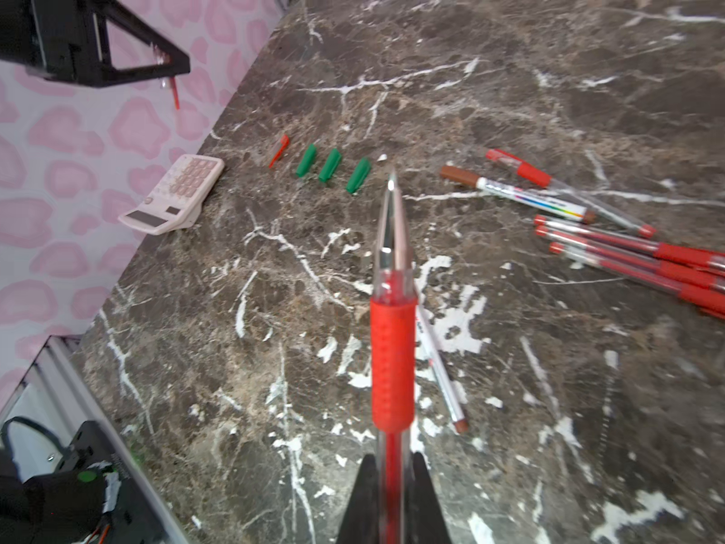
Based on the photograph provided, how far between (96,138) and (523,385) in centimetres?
68.0

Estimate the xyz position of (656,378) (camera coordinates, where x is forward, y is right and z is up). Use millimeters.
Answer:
(185, 194, -66)

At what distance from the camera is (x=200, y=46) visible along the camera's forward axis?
0.588 meters

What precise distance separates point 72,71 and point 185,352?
28.1cm

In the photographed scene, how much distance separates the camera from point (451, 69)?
359 millimetres

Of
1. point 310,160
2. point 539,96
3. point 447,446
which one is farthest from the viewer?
point 310,160

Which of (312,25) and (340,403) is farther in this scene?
(312,25)

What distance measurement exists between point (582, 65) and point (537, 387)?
11.54 inches

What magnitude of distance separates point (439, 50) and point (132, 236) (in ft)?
1.946

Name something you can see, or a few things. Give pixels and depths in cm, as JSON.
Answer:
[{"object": "pens", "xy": [682, 256], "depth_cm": 19.3}]

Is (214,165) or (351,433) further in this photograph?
(214,165)

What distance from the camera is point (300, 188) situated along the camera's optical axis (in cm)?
40.6

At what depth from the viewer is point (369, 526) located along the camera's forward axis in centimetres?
6.4

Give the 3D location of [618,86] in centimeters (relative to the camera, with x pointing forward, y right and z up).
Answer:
(26.0, 23.5, 15.9)

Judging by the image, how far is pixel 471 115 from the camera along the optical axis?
322mm

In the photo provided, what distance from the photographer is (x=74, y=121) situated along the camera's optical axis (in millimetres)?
501

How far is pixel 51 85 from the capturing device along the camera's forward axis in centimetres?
47.4

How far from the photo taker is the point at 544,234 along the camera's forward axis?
243 millimetres
